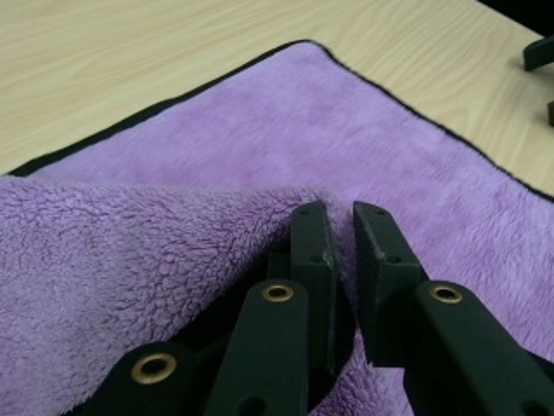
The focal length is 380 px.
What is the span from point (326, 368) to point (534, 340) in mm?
151

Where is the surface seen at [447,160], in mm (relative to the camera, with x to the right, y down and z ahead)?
(108, -30, 230)

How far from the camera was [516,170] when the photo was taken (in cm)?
24.5

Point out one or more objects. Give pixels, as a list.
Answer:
- fuzzy cloth (113, 260)

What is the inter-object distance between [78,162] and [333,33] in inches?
8.83

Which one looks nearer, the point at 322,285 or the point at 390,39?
the point at 322,285

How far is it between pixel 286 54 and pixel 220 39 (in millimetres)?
51

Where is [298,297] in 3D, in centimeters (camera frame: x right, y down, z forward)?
(0.4, 1.6, 6.9)

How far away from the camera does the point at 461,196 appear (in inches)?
8.42

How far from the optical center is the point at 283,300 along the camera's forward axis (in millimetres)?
68

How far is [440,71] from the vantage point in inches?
11.98

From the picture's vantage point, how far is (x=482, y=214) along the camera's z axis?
0.687 feet

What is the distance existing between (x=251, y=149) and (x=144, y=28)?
133mm

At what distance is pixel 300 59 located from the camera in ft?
0.875

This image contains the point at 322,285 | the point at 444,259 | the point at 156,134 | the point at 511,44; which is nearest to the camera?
the point at 322,285

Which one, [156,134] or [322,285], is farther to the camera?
[156,134]

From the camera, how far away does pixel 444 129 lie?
249 millimetres

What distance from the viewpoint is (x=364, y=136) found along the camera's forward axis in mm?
235
